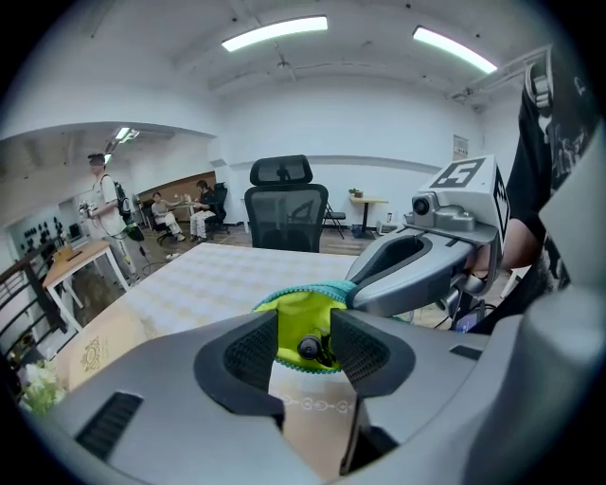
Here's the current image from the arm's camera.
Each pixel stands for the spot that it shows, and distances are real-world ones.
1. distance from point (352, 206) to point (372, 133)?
153 cm
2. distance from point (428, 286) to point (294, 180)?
82 cm
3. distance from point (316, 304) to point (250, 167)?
344 cm
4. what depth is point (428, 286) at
7 cm
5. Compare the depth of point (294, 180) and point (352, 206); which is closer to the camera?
Point (294, 180)
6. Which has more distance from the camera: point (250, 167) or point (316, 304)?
Point (250, 167)
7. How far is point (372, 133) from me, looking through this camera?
219 cm
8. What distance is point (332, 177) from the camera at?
270 cm
